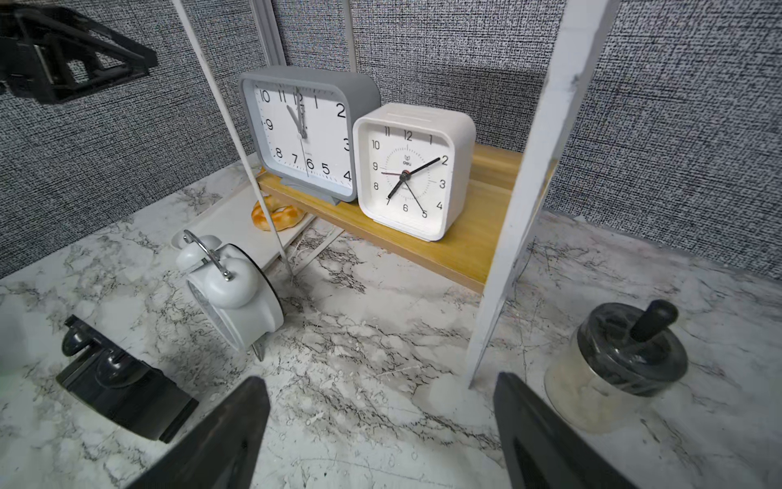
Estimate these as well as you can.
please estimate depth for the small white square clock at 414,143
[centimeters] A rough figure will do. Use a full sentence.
The small white square clock at 414,143 has a depth from the camera of 20 centimeters.

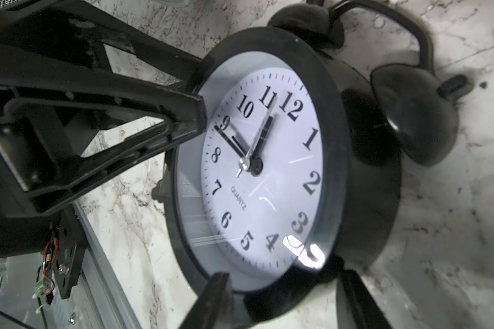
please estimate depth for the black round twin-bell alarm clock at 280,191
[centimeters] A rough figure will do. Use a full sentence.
The black round twin-bell alarm clock at 280,191 has a depth from the camera of 11 centimeters.

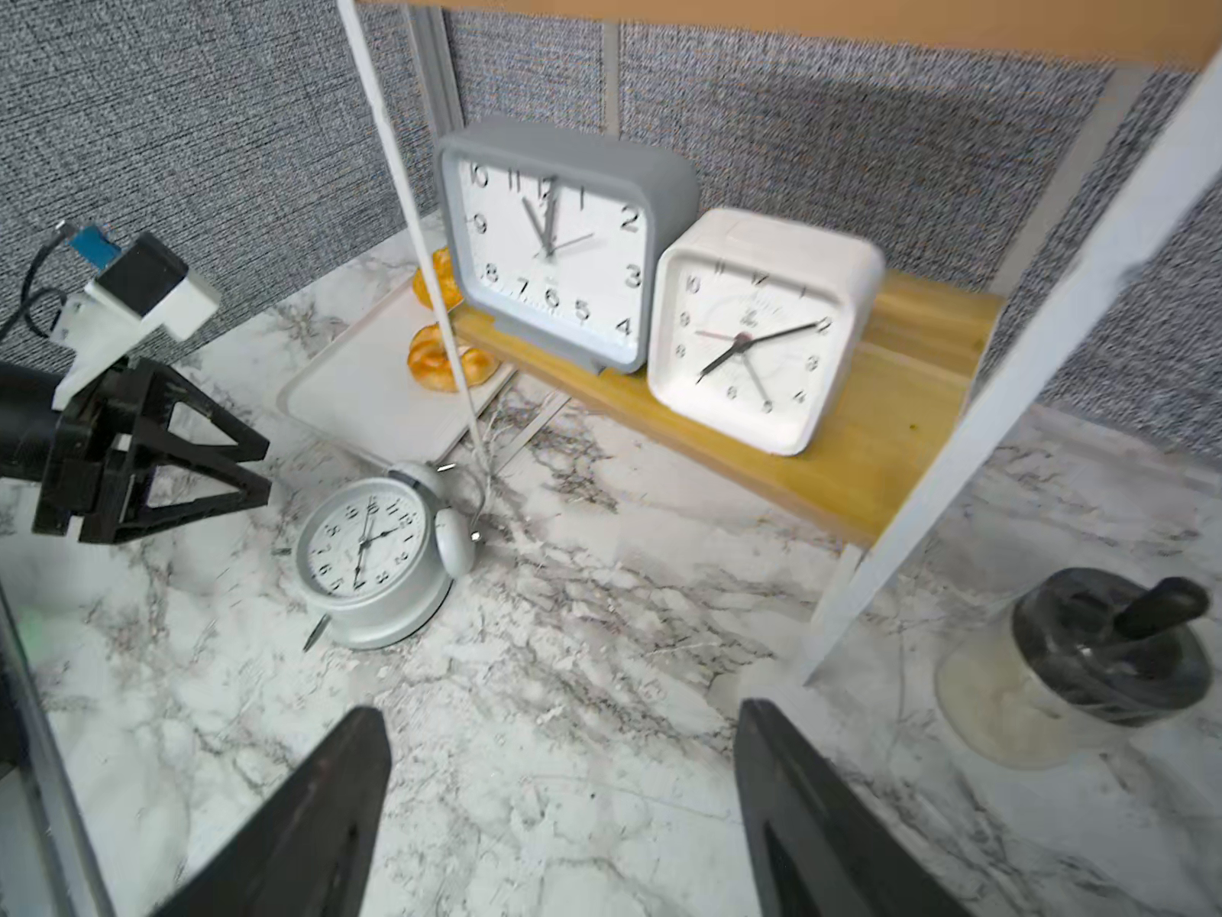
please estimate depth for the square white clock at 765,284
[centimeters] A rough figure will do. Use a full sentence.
The square white clock at 765,284 has a depth from the camera of 22 centimeters.

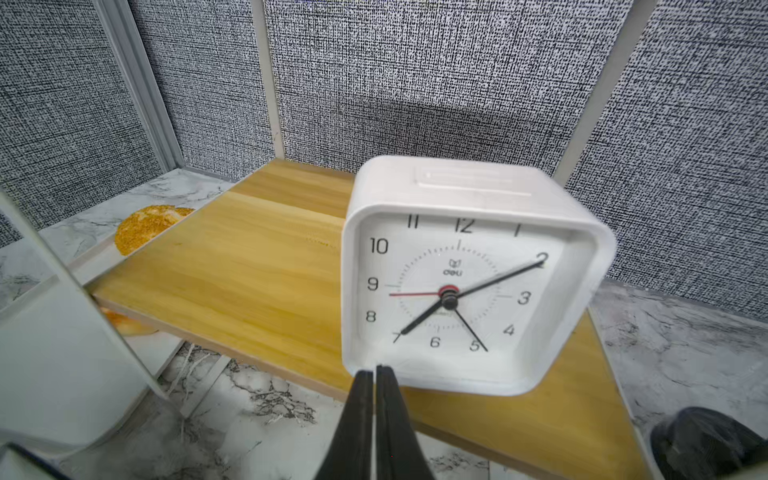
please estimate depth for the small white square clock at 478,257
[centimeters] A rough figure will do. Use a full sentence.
The small white square clock at 478,257 has a depth from the camera of 10 centimeters.

